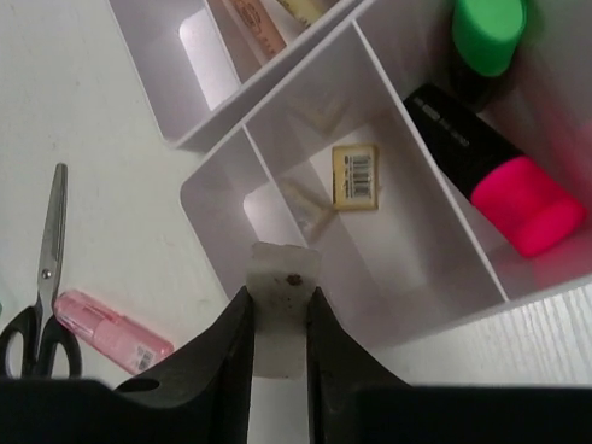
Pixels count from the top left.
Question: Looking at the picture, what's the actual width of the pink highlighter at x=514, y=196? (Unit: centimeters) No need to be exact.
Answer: Around 3 centimeters across.

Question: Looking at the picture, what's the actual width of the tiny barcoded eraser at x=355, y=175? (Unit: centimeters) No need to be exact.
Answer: Around 2 centimeters across.

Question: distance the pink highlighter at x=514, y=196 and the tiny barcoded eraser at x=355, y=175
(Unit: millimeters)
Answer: 85 millimeters

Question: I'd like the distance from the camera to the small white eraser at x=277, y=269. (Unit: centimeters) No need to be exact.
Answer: 13 centimeters, roughly.

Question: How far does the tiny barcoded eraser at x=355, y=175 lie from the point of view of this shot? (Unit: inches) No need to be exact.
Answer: 9 inches.

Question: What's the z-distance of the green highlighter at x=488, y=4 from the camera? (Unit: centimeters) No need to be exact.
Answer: That's 13 centimeters.

